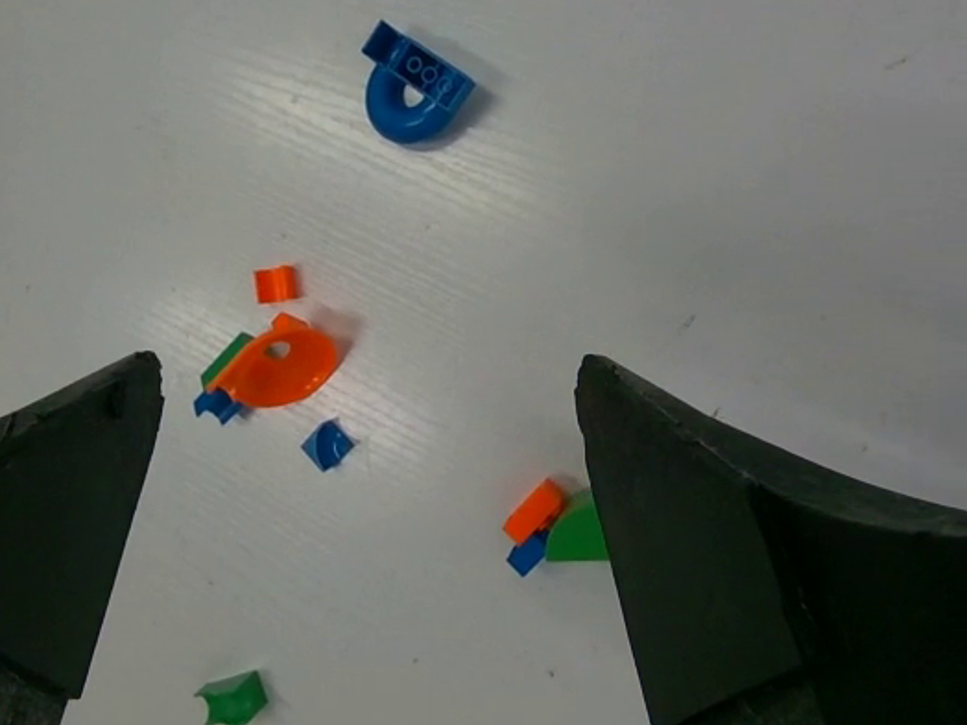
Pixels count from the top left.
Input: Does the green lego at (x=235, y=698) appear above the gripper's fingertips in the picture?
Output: No.
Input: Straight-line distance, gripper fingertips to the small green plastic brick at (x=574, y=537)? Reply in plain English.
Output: I'd put it at 14.9cm.
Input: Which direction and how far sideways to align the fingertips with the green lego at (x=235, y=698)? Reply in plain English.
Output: From here, 6.5cm to the left.
